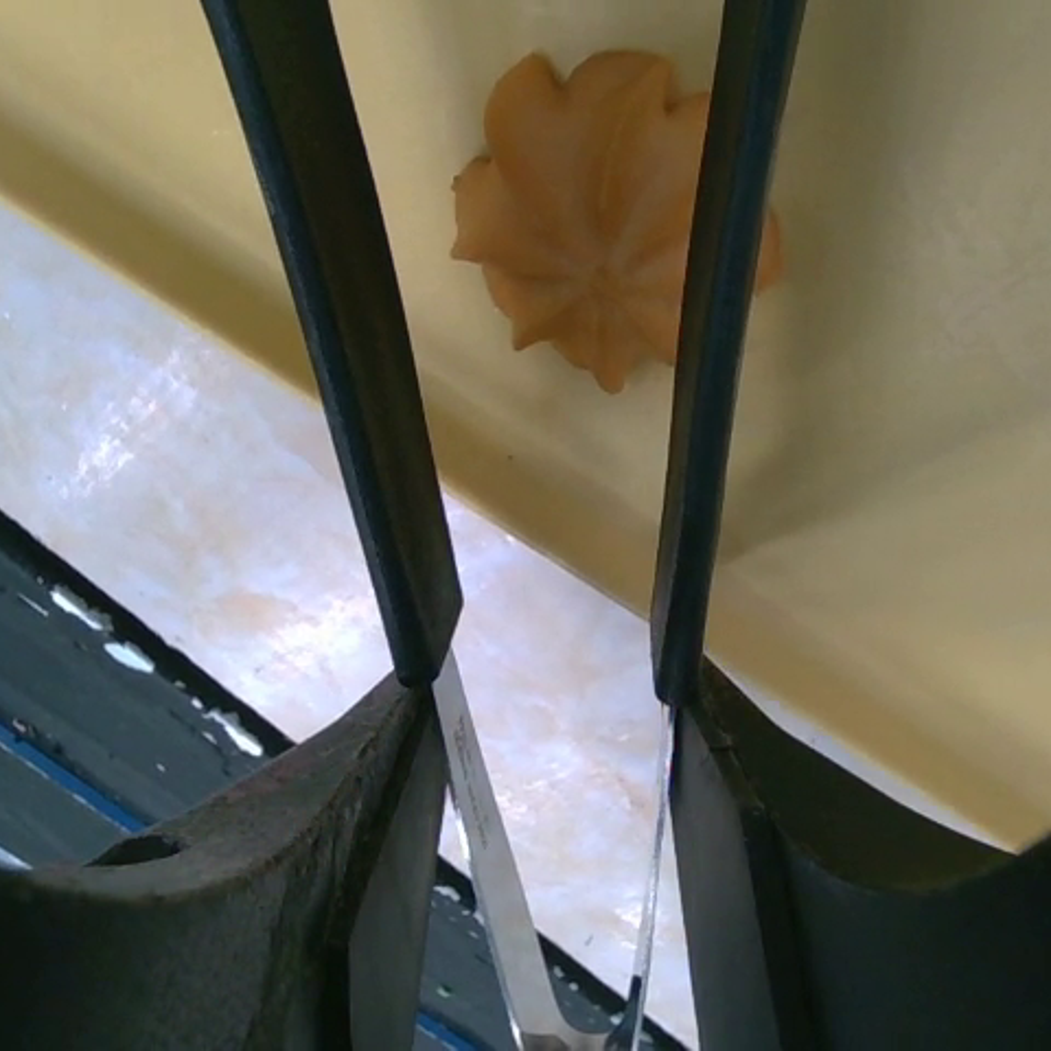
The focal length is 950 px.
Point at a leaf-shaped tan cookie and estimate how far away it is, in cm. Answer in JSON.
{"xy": [601, 209], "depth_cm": 11.5}
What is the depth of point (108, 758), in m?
0.25
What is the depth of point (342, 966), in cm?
7.3
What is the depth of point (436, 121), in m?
0.12
